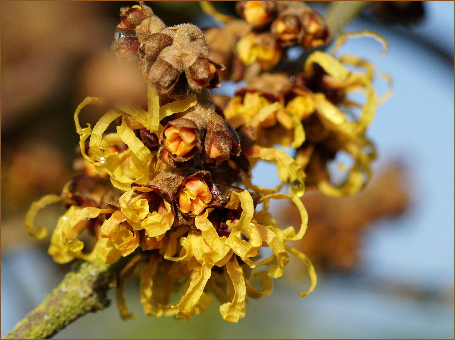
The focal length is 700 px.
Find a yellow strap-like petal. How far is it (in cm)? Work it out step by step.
Location: (121, 285)
Edge pixels: (121, 317), (136, 255)
Apparent size = √((136 - 121)² + (317 - 255)²) = 64 px
Real size ≈ 1.1 cm
Distance = focal length × real size / apparent size = 700 × 1.1 / 64 = 12.0 cm
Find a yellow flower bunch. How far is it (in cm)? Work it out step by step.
Location: (171, 220)
Edge pixels: (73, 179), (312, 286)
Apparent size = √((312 - 73)² + (286 - 179)²) = 262 px
Real size ≈ 3.9 cm
Distance = focal length × real size / apparent size = 700 × 3.9 / 262 = 10.4 cm
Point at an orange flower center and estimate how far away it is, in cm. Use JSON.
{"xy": [194, 196], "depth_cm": 10.0}
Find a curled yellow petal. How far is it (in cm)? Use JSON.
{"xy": [239, 295], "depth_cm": 10.6}
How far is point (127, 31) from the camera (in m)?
0.102
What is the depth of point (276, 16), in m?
0.133
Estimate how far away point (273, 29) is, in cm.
13.2
